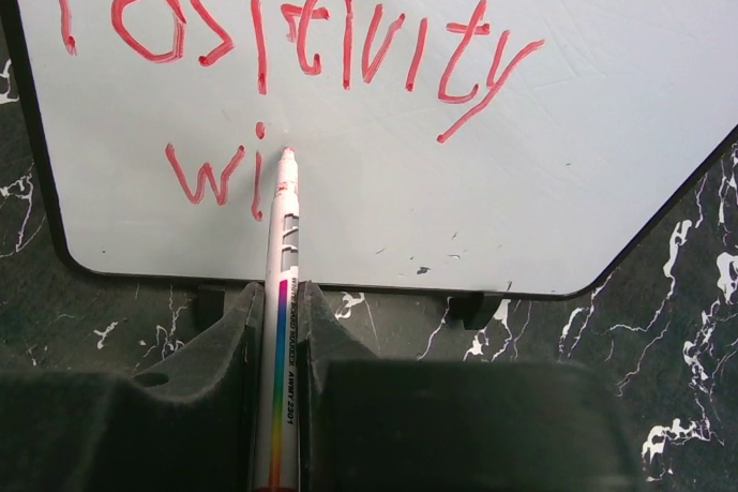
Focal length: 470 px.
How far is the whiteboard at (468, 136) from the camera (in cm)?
19.8
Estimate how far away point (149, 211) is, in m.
0.20
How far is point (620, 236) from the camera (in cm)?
24.5
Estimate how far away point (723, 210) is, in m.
0.37
